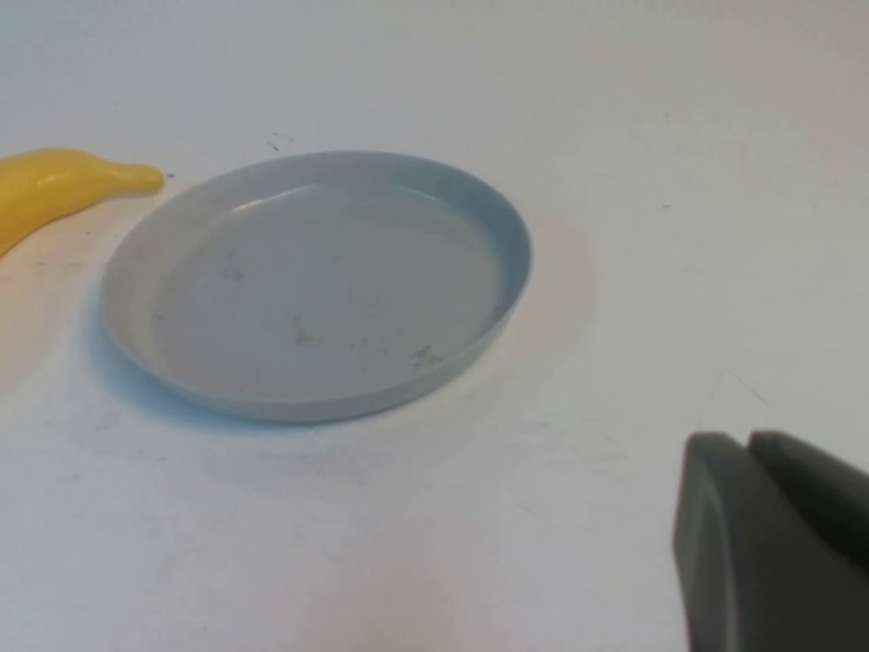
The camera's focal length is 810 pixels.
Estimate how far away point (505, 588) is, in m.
0.254
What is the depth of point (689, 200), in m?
0.414
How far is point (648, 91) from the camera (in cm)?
50.4
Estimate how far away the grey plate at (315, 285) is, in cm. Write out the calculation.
Actual size ≈ 17.9 cm
Edges: (103, 286), (523, 286)
Apparent size = 523 - 103 = 420 px
Depth = focal length · actual size / apparent size = 810 · 17.9 / 420 = 34.5 cm
